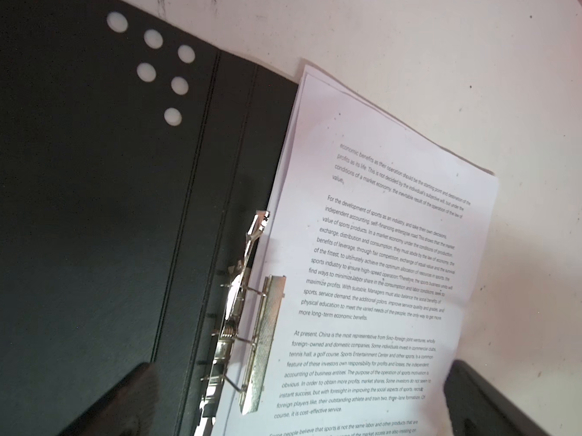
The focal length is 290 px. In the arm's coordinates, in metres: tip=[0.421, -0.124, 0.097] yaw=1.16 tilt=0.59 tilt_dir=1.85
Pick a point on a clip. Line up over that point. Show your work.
Clip: at (238, 321)
Spot straight below the gripper: (229, 302)
Offset right in the image ≈ 0.005 m
Offset up in the image ≈ -0.012 m
Image right, in the arm's axes = (cos(yaw), sin(yaw)) = (cos(1.16), sin(1.16)) = (0.399, 0.917)
Image up, in the arm's axes = (-sin(yaw), cos(yaw)) = (-0.917, 0.399)
Move = offset right · image right + offset up · image up = 0.005 · (0.399, 0.917) + (-0.012) · (-0.917, 0.399) = (0.013, 0.000) m
Goal = tip + move = (0.421, -0.124) + (0.013, 0.000) = (0.434, -0.124) m
Distance to move = √(0.013² + 0.000²) = 0.013 m
Lined up to begin with (within 0.02 m)? 0.013 < 0.02, so yes
